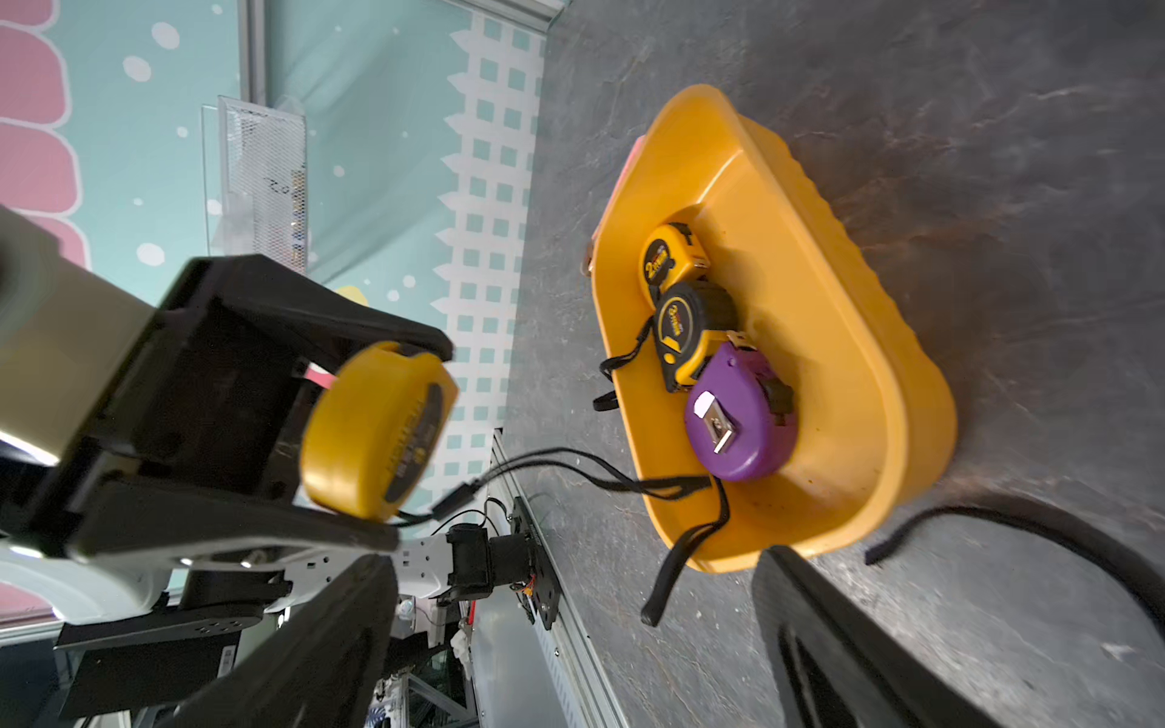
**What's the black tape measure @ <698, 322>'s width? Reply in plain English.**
The black tape measure @ <698, 322> is approximately 61 mm in width.

